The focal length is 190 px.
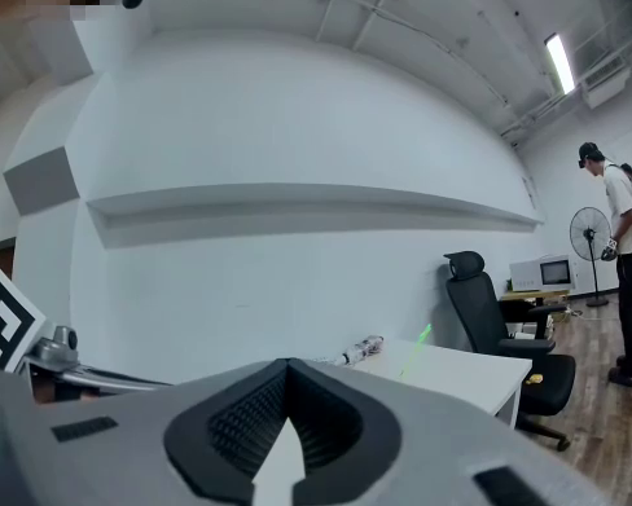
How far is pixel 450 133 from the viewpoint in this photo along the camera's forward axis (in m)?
1.468

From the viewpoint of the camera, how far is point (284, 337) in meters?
0.739

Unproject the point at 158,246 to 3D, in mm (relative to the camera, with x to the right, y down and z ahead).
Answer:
(-628, -33, 635)

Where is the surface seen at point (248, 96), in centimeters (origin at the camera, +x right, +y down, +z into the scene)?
(-31.2, -78.8, 79.0)

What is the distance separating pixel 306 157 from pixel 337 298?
632 millimetres

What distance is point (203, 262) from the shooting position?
692 millimetres

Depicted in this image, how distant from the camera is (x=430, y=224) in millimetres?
1237

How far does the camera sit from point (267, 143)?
749 mm

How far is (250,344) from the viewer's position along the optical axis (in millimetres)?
684

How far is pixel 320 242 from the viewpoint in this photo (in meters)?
0.900

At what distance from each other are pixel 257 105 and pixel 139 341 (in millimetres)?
1165

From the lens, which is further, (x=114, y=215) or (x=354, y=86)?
(x=354, y=86)

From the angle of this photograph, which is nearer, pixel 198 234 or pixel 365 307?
pixel 198 234

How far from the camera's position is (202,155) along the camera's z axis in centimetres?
63.4

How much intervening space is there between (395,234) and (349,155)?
19.71 inches

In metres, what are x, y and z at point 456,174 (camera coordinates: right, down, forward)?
(1.045, -0.580, 1.264)

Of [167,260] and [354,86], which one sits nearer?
[167,260]

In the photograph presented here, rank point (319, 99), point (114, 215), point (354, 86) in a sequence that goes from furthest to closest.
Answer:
point (354, 86)
point (319, 99)
point (114, 215)

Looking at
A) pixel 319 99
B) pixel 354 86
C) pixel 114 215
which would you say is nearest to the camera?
pixel 114 215

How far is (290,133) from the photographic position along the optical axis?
80.5 centimetres

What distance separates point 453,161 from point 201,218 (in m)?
1.754

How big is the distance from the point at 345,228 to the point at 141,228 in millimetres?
928

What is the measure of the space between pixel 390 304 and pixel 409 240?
0.412 metres
